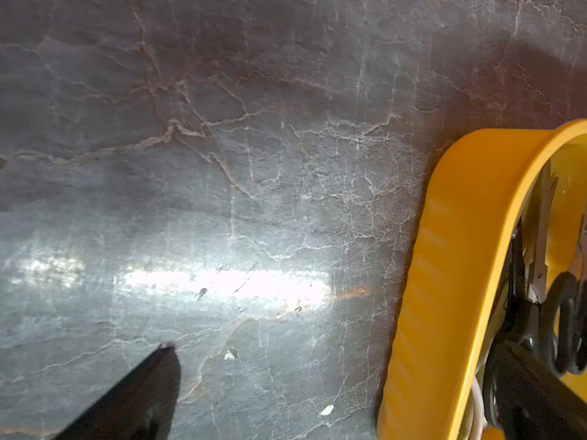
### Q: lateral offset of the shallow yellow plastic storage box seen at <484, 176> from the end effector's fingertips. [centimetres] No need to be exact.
Right 7 centimetres

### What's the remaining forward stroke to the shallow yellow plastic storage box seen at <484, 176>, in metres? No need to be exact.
~0.08 metres

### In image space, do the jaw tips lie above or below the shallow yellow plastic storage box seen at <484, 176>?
Below

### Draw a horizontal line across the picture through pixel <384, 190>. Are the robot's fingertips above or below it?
Below

